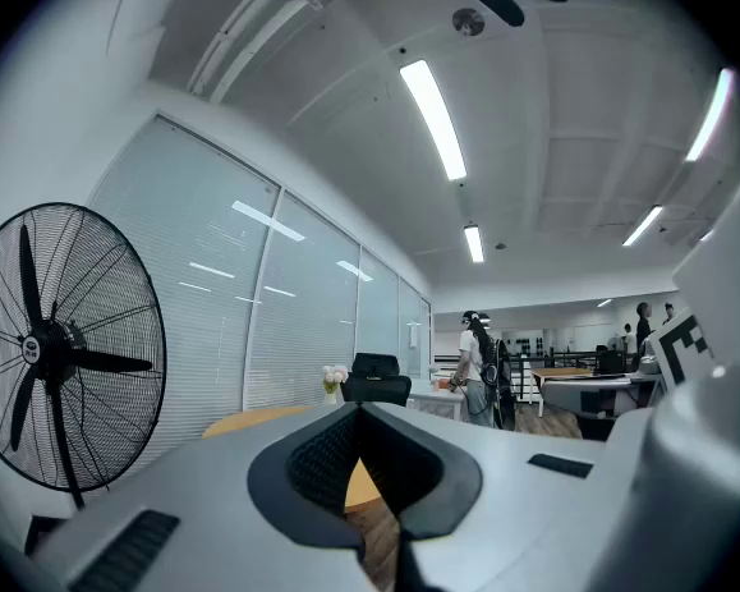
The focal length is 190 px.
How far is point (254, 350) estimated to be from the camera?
107.9 cm

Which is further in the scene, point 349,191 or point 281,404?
point 349,191

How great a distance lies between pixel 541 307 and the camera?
3856 mm

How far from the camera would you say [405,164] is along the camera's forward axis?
2423mm

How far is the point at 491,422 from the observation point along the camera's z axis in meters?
1.44

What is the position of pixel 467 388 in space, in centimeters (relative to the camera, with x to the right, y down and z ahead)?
(96.5, 89.7, 167.5)

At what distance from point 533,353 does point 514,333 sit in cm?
82.3

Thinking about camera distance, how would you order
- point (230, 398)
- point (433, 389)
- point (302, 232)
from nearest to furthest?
point (230, 398) → point (302, 232) → point (433, 389)

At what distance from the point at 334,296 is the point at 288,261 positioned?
56.0 centimetres

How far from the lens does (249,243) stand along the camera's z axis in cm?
114.7

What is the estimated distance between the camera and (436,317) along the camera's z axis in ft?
16.87

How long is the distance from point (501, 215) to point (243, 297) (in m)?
4.36

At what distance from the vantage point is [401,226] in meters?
3.54

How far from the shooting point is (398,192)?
2918 mm

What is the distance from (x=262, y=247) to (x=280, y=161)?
0.84m

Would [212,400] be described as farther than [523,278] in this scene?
No

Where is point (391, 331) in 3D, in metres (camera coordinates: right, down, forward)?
(0.318, 0.520, 2.765)

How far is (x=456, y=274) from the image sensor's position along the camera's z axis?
15.799 feet

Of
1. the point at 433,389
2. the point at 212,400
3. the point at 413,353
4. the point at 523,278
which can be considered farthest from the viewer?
the point at 523,278

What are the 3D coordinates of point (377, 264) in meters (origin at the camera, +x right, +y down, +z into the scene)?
(0.105, -0.440, 2.633)

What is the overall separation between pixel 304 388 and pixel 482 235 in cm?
444.8

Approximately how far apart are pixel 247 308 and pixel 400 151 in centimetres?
259.8

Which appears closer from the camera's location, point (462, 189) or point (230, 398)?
point (230, 398)
